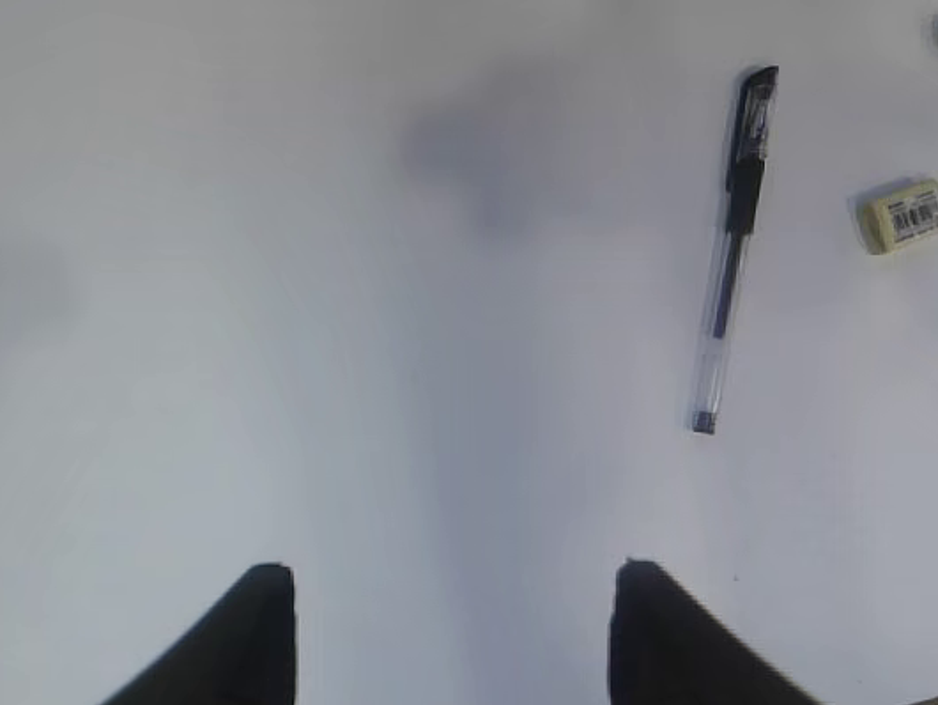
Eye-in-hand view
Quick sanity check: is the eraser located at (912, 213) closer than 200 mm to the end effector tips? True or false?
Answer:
False.
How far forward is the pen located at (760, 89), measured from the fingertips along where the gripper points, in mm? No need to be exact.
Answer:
276
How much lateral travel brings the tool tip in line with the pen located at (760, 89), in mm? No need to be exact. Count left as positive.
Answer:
-126
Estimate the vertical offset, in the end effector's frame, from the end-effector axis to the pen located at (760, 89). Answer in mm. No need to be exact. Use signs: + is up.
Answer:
61
